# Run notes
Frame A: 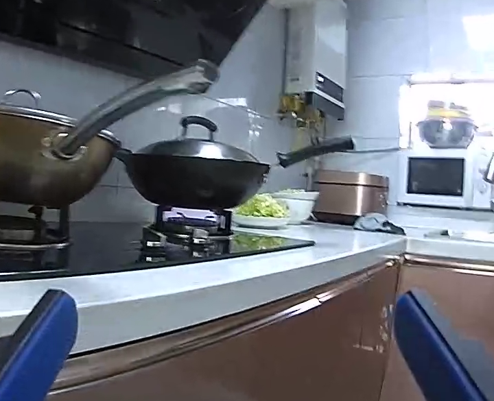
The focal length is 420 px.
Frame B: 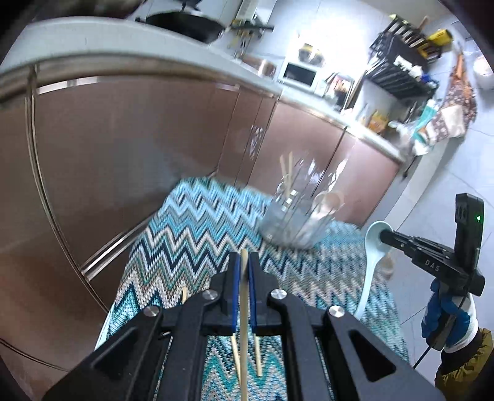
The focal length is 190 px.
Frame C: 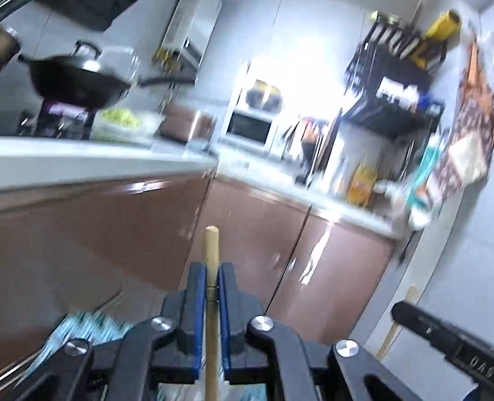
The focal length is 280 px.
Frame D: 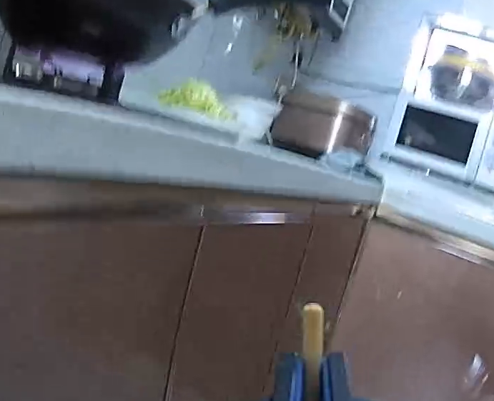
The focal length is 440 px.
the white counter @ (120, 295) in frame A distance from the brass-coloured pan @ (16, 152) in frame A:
21.3 cm
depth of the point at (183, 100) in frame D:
89.0 cm
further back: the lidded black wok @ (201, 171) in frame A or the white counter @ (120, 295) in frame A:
The lidded black wok
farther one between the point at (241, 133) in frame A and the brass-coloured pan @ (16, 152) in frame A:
The point at (241, 133) in frame A
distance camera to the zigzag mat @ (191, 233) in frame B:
35.2 cm
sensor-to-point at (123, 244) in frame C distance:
60.6 cm
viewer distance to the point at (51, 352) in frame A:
9.2 cm
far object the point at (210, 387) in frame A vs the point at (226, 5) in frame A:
The point at (226, 5) in frame A
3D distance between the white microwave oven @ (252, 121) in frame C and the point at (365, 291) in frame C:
116.8 cm
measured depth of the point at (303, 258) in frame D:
69.5 cm
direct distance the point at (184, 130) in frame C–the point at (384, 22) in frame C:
120.1 cm
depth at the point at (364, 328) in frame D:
94.7 cm
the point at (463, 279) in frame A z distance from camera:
111.1 cm
